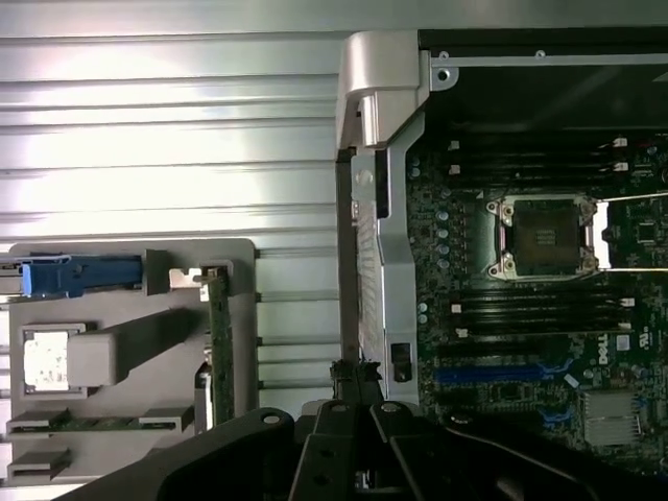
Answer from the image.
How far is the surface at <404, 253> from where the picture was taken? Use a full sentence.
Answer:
Relative to the camera, the surface at <404, 253> sits at a depth of 20.9 cm.
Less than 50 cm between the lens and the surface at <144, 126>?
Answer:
yes
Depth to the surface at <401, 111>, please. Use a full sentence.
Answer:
Judging by eye, the surface at <401, 111> is 20.7 cm from the camera.
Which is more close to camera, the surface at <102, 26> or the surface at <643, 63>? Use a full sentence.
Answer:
Weighing the surface at <102, 26> against the surface at <643, 63> for camera distance, the nearer is the surface at <643, 63>.
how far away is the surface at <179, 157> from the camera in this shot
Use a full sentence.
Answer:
The surface at <179, 157> lies at roughly 37.0 cm from the camera.
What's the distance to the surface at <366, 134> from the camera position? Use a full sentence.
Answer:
The surface at <366, 134> lies at roughly 21.4 cm from the camera.
